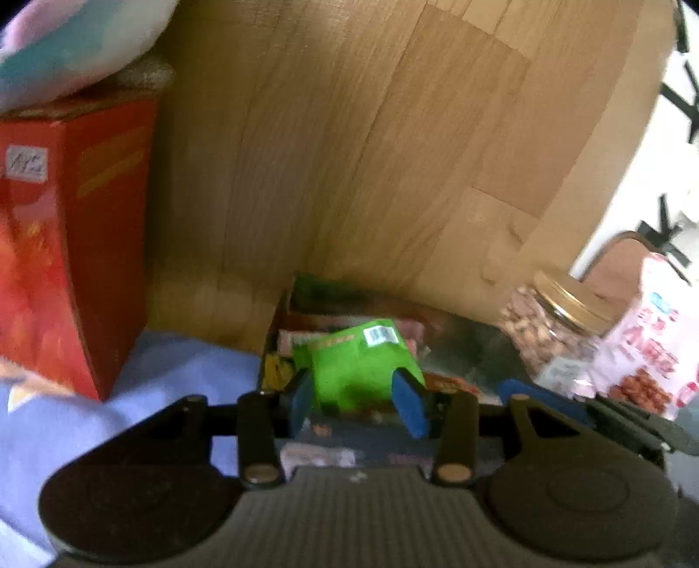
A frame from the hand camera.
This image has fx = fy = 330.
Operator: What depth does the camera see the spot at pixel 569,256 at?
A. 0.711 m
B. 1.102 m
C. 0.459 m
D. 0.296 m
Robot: D
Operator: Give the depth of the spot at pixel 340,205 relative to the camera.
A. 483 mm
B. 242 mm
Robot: B
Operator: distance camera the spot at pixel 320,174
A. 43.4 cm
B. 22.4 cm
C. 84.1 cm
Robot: B
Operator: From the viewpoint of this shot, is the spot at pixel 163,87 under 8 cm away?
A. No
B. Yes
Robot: A
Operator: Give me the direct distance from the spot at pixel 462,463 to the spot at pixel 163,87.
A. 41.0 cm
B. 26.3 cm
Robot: B
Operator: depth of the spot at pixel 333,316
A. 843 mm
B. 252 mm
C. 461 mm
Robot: B
